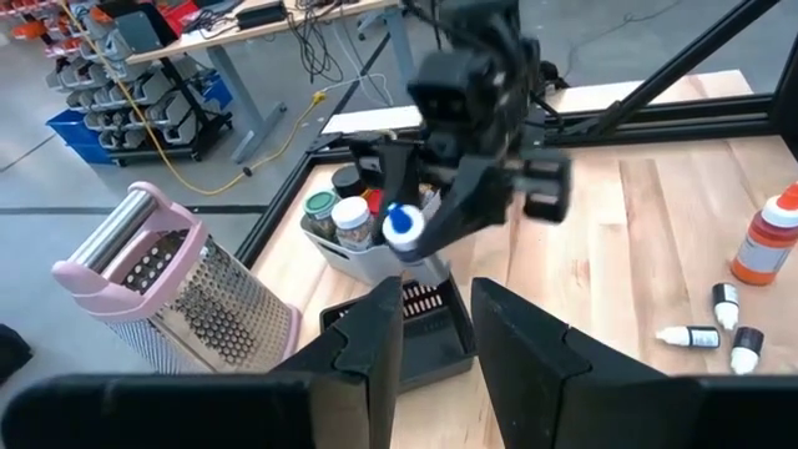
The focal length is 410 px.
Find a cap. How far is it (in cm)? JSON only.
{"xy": [350, 211], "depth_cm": 48.0}
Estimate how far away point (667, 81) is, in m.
0.52
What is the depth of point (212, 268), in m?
0.41
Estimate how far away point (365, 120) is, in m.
0.86
